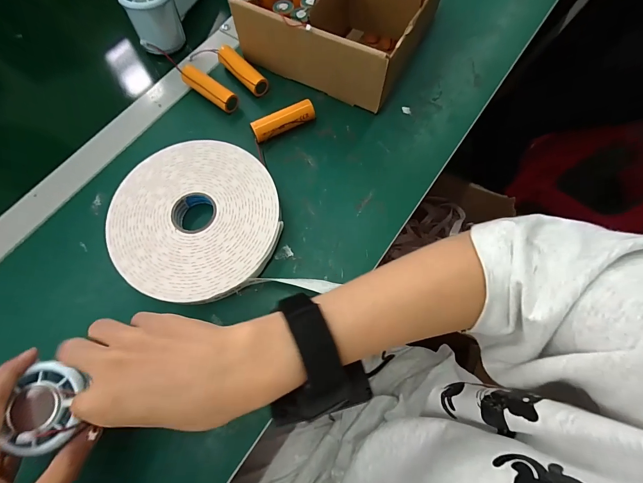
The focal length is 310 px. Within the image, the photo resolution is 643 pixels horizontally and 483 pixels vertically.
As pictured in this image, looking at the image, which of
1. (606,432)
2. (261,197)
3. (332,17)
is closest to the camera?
(606,432)

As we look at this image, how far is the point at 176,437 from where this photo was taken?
0.281m

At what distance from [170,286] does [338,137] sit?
23.4 centimetres

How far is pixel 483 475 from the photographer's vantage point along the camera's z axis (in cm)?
17.1

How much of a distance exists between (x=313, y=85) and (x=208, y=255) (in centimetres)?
23.4

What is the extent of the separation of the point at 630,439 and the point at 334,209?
0.256 meters

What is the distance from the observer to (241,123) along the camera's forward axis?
0.367 metres

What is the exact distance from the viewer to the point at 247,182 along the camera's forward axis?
312 millimetres

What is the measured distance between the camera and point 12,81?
590 mm

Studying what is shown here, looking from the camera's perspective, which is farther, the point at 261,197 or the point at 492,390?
the point at 261,197

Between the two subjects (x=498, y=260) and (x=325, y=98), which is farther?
(x=325, y=98)

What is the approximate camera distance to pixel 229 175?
315 millimetres

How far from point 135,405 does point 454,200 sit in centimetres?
88.7

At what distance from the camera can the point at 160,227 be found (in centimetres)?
29.8

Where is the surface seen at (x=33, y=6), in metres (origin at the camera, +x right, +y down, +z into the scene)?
(-0.467, -0.381, 0.512)

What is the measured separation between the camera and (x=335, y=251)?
0.311 metres

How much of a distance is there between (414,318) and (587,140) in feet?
3.135

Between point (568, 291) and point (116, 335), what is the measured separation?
0.850 feet

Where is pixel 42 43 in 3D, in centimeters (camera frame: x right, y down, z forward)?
(-50.2, -35.5, 56.7)

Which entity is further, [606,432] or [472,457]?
[472,457]

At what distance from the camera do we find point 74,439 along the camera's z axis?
0.685 feet

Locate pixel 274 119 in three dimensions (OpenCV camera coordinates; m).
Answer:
(-0.051, -0.131, 0.339)

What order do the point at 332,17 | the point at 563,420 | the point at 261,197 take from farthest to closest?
1. the point at 332,17
2. the point at 261,197
3. the point at 563,420
